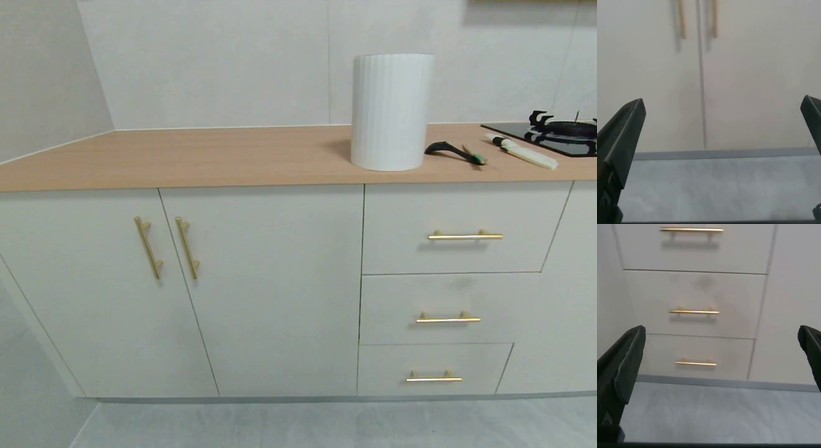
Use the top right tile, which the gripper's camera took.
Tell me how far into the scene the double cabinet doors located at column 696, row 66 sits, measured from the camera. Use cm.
62.4
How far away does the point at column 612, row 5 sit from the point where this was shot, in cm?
51.9
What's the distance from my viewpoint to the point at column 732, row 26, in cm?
55.7
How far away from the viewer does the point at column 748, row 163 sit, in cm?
91.3
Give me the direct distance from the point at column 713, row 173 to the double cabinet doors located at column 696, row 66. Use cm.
47.0
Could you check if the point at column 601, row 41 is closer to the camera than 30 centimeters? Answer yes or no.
No.
